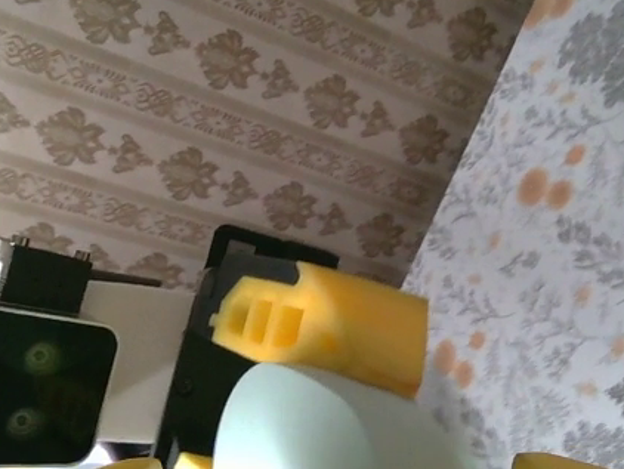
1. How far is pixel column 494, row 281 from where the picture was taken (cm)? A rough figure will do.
approx. 58 cm
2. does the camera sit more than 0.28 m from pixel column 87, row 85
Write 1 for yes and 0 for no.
1
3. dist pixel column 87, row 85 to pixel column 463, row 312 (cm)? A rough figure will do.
approx. 48 cm
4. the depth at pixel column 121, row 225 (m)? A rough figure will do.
approx. 0.71 m
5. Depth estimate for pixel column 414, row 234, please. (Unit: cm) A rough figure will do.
approx. 81 cm
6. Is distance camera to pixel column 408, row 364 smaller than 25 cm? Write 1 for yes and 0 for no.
1
